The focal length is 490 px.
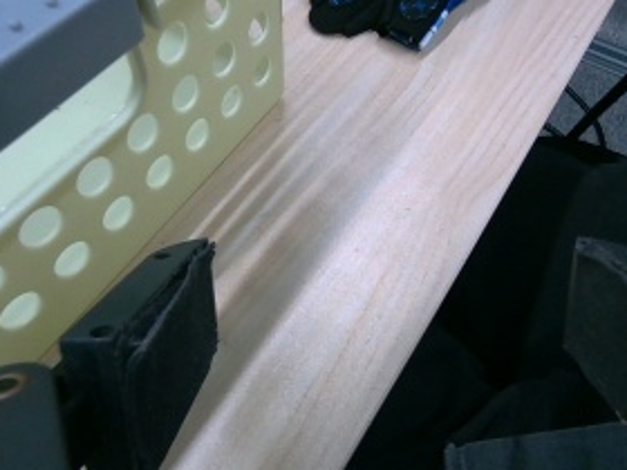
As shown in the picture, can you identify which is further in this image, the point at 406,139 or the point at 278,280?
the point at 406,139

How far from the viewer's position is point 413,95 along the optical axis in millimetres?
173

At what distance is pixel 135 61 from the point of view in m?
0.100

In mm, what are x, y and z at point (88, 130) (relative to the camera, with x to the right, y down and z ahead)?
(-75, -35, 169)

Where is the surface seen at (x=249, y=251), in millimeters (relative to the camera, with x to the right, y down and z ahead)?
(-18, 5, 143)

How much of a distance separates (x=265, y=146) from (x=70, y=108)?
0.070 metres

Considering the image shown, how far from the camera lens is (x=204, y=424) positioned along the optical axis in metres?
0.120

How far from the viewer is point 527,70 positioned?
180 mm

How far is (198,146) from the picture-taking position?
0.462 ft

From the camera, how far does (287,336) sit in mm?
131

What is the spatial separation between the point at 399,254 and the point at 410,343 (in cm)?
2.7

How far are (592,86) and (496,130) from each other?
1066mm

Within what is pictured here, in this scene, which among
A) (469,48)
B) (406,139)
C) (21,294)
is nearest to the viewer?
(21,294)

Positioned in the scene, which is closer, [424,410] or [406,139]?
[406,139]

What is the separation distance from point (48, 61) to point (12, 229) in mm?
41

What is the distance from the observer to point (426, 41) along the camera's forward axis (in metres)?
0.181

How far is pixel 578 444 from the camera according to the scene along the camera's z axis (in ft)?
0.605

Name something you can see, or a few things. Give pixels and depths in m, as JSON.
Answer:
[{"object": "pale yellow perforated basket", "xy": [115, 164], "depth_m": 0.114}]
